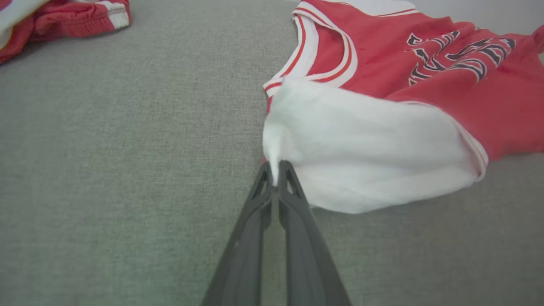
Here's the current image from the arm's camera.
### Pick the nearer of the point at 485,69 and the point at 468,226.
point at 468,226

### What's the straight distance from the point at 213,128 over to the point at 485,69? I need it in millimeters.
248

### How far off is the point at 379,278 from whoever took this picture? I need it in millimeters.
107

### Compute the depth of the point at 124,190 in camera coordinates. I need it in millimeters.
114

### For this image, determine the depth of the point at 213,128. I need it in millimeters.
141

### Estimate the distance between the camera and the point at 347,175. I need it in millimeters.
108

